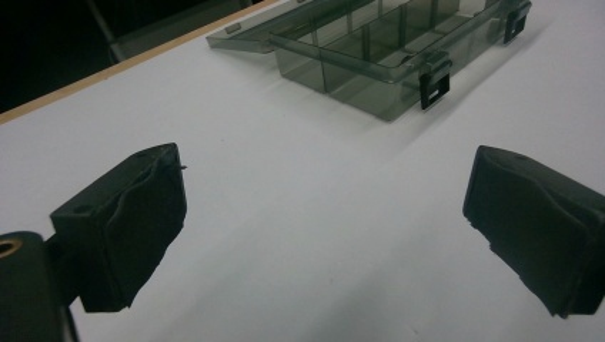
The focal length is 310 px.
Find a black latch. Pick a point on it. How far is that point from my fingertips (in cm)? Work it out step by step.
Where the fingertips would meet: pixel (330, 176), depth ≈ 11.2 cm
Black latch: pixel (435, 67), depth ≈ 20.1 cm
Ahead = object depth − fingertip depth = 20.1 − 11.2 = 8.9 cm
Right of the fingertips ≈ 7.7 cm
Down from the fingertips ≈ -7.0 cm
Straight-line distance = √(ahead² + right² + down²) = √(8.9² + 7.7² + (-7.0)²) = 13.7 cm
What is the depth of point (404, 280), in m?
0.133
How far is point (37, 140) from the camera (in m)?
0.281
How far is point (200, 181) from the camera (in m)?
0.203
